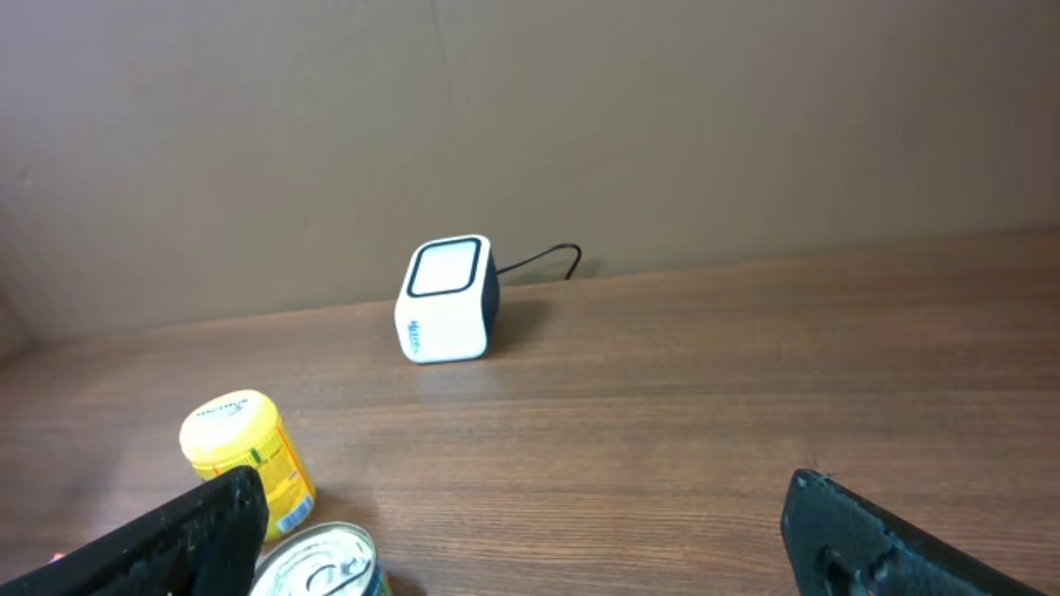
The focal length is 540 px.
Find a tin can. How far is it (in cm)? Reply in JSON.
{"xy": [322, 563], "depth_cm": 29.4}
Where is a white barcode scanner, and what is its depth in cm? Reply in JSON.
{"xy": [451, 288], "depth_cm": 52.6}
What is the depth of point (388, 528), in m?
0.350
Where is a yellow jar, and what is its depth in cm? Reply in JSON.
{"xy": [234, 432], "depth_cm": 33.1}
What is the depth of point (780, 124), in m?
0.543
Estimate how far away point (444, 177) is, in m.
0.642
